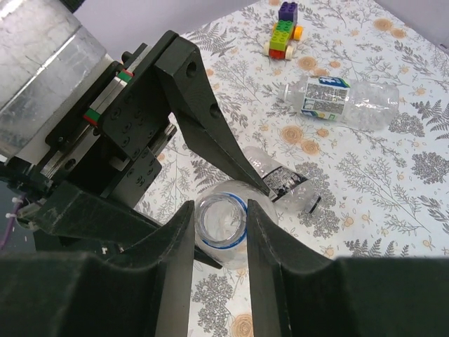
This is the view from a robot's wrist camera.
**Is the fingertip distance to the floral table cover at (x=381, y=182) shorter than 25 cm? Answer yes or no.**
no

